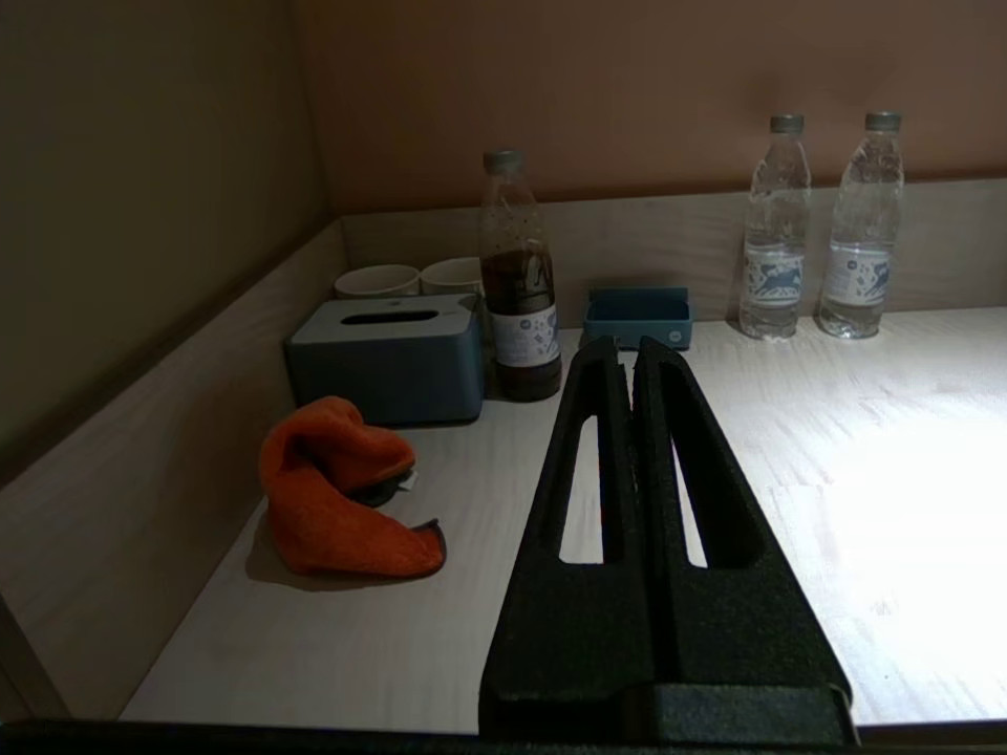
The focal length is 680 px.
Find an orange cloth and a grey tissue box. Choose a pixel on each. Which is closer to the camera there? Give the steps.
Orange cloth: at (327, 454), depth ≈ 48.9 cm
Grey tissue box: at (383, 352), depth ≈ 58.7 cm
Compare the depths: 48.9 < 58.7
Answer: orange cloth
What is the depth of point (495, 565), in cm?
45.9
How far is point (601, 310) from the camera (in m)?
0.764
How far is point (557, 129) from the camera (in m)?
0.721
